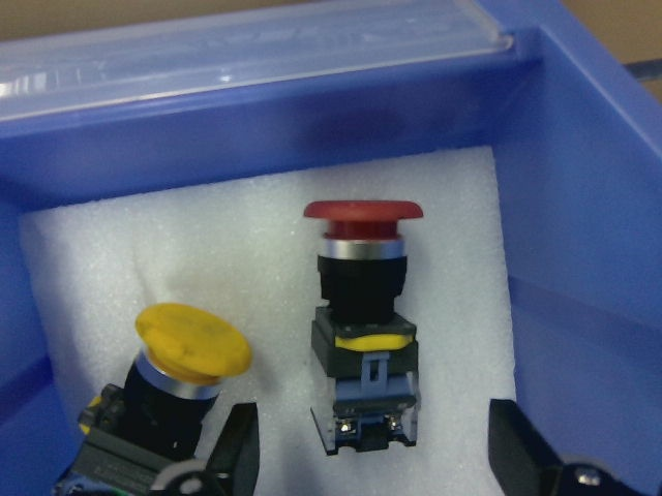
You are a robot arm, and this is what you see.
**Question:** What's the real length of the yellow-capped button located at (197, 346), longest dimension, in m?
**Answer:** approx. 0.038 m

